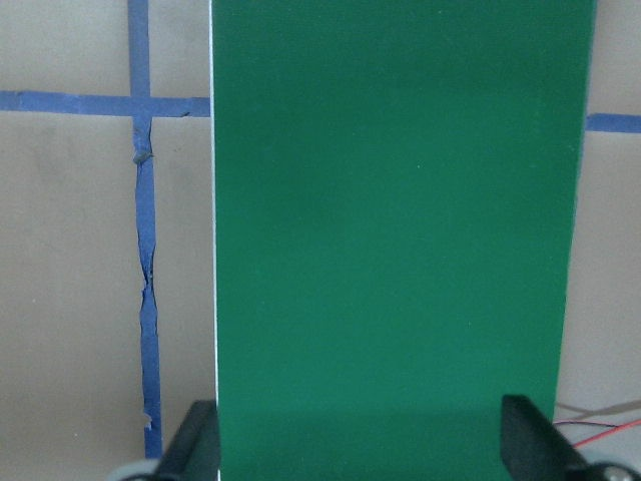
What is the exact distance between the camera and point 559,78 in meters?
0.185

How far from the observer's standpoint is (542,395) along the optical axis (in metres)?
0.206

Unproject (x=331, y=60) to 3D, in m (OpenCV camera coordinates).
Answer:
(0.003, -0.069, 0.179)

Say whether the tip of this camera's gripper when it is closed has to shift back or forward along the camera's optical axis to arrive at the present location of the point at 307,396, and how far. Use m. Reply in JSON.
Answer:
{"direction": "forward", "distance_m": 0.041}

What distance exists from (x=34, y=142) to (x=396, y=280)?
0.201 metres

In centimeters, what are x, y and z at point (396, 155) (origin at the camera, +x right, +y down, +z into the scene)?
(2.9, -3.4, 18.7)

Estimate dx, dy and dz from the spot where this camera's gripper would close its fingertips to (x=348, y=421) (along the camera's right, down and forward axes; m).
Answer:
(-0.001, 0.022, 0.044)

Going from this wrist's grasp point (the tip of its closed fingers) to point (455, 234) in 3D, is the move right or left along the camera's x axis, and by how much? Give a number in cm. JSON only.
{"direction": "right", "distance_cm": 4.3}

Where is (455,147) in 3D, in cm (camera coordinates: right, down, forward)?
(5.3, -3.7, 18.8)

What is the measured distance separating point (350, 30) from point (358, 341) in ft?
0.410

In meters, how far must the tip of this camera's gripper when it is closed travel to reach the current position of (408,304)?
0.054

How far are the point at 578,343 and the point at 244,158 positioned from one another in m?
0.231

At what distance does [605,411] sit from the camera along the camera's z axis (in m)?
0.291

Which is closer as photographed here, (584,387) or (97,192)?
(97,192)

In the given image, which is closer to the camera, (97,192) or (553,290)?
(553,290)

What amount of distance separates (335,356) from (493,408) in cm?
7.5

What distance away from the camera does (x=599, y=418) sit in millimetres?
292

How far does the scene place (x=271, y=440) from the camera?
0.203 m

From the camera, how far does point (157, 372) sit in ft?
0.884

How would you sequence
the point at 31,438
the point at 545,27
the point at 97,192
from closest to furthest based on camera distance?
the point at 545,27 < the point at 97,192 < the point at 31,438

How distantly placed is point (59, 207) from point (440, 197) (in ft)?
0.654

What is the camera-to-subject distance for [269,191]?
185 millimetres

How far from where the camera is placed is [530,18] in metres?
0.181

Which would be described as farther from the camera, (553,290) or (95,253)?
(95,253)

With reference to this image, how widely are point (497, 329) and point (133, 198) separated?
0.195m

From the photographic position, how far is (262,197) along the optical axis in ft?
0.608

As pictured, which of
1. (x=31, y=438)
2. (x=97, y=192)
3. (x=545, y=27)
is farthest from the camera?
(x=31, y=438)
